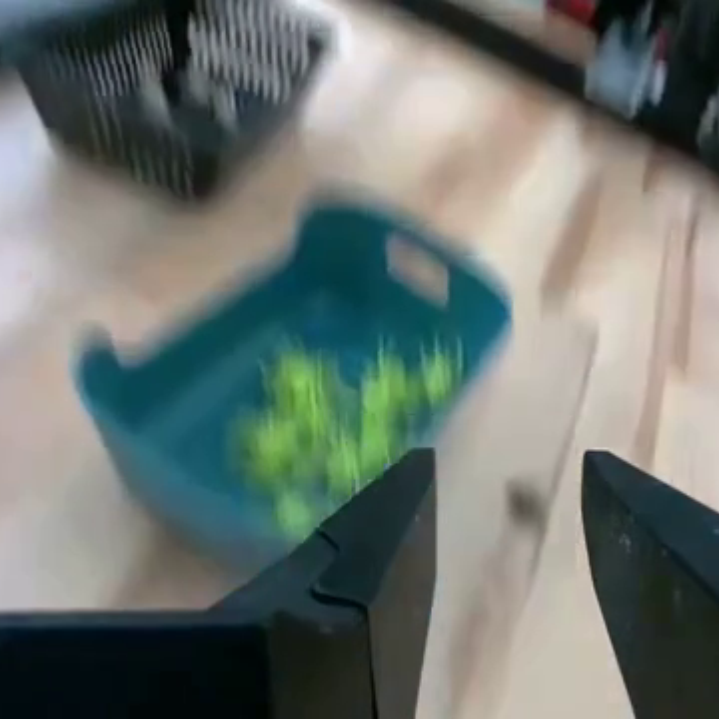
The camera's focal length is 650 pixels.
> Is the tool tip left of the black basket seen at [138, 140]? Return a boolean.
False
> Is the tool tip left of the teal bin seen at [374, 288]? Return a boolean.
False
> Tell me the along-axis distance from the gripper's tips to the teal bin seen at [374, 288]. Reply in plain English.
Counting only the direction the gripper points, the teal bin seen at [374, 288] is ahead of the jaw tips by 200 millimeters.
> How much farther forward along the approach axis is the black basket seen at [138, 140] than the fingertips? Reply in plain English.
The black basket seen at [138, 140] lies ahead of the gripper tips, along the gripper axis, by 222 millimeters.
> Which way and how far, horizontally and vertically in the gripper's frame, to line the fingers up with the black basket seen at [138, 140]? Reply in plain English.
The sideways and vertical offset from the gripper's axis to the black basket seen at [138, 140] is 159 millimeters left and 52 millimeters up.
